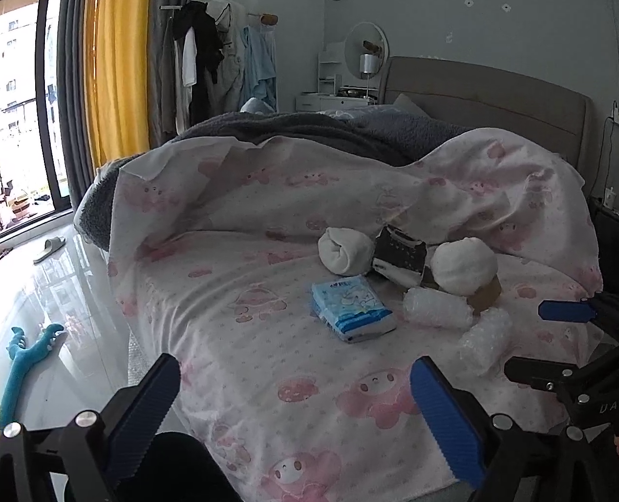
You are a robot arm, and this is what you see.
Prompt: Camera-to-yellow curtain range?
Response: 128.8 centimeters

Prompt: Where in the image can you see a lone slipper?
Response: x=51, y=249

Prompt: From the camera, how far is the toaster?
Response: The camera can't see the toaster from here.

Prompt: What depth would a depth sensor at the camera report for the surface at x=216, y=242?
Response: 40.1 centimeters

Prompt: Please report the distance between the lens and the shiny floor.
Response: 68.6 centimeters

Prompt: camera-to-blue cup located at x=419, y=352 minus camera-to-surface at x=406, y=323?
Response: There isn't a blue cup in this view.

